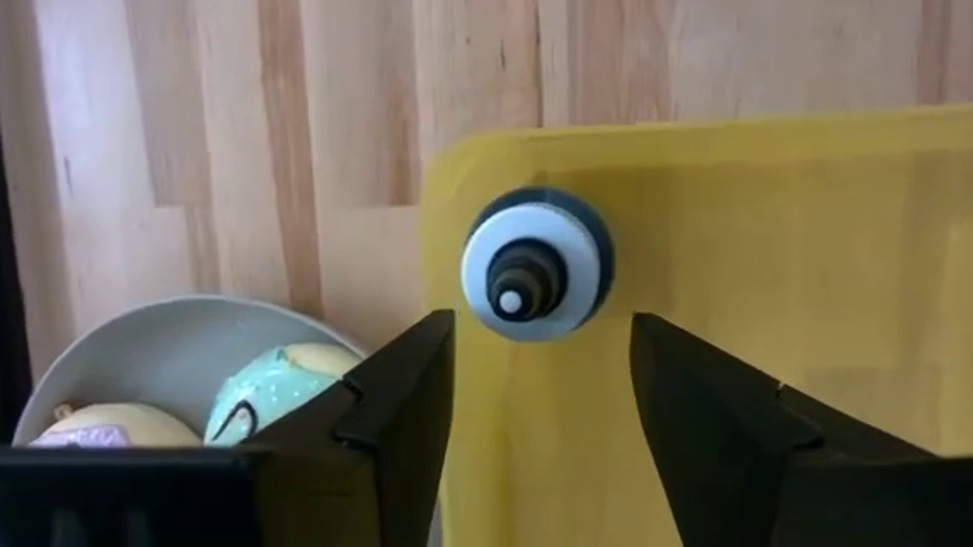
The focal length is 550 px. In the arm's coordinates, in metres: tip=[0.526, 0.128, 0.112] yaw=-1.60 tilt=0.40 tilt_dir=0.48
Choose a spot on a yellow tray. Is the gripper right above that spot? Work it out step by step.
Yellow tray: pixel (830, 237)
Spot straight below the gripper: (554, 342)
Offset right in the picture: about 0.082 m
Offset up in the picture: about 0.021 m
Picture right, in the arm's axes = (cos(yaw), sin(yaw)) = (cos(-1.60), sin(-1.60)) = (-0.029, -1.000)
Picture up, in the arm's axes = (-sin(yaw), cos(yaw)) = (1.000, -0.029)
Move = offset right * picture right + offset up * picture up = 0.082 * (-0.029, -1.000) + 0.021 * (1.000, -0.029) = (0.019, -0.083) m
Goal = tip + move = (0.526, 0.128) + (0.019, -0.083) = (0.545, 0.045) m
Distance to move = sqrt(0.019^2 + (-0.083)^2) = 0.085 m
Lined up (within 0.02 m)? 0.085 >= 0.02, so no
